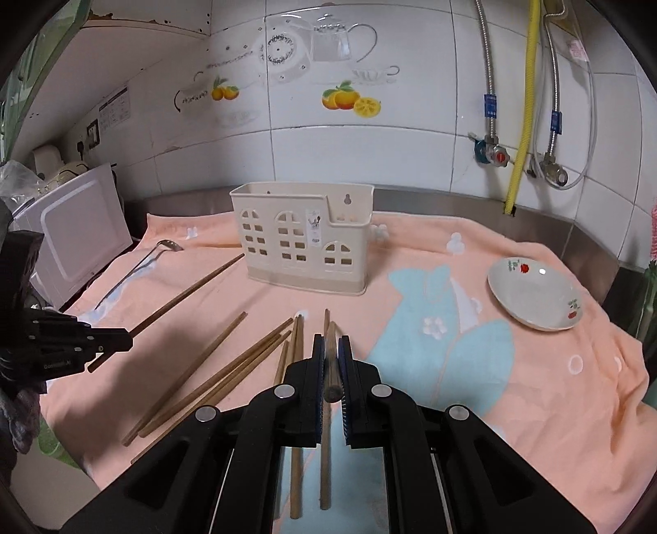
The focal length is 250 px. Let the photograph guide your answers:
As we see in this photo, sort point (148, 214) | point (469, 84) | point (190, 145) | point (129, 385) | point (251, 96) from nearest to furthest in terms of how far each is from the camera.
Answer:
point (129, 385) < point (469, 84) < point (251, 96) < point (190, 145) < point (148, 214)

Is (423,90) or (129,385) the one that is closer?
(129,385)

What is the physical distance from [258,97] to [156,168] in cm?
32.5

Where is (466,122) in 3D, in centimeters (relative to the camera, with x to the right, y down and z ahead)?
(23.5, -26.6, 32.0)

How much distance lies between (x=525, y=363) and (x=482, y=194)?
30.6cm

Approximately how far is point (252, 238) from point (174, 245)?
246mm

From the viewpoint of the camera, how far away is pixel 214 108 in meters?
0.382

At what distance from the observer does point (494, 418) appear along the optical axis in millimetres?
182

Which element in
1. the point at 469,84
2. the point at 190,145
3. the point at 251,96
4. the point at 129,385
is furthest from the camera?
the point at 190,145

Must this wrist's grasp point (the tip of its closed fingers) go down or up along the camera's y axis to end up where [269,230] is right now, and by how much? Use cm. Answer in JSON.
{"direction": "up", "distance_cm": 10.2}

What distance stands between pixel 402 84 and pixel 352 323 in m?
0.385

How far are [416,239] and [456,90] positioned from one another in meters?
0.284

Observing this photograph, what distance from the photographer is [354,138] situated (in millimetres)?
385

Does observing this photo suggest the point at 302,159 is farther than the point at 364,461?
Yes

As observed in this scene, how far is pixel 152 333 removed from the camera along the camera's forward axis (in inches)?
11.54

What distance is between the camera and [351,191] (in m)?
0.329

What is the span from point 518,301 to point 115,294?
2.287 ft

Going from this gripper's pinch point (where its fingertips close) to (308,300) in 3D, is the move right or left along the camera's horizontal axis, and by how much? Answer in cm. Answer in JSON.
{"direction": "left", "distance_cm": 2.8}

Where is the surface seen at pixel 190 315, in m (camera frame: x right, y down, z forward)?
(-0.199, 0.052, 0.325)

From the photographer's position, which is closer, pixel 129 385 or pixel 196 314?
pixel 129 385

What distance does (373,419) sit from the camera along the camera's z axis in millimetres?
68

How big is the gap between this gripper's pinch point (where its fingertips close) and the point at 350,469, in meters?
0.128

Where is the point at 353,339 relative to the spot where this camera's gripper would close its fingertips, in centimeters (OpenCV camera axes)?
(2.9, 3.4, 16.2)

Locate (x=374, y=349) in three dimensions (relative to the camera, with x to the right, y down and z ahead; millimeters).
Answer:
(53, 80, 276)

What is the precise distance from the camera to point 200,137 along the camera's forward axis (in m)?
0.422

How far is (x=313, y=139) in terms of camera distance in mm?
399

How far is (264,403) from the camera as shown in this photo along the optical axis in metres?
0.069
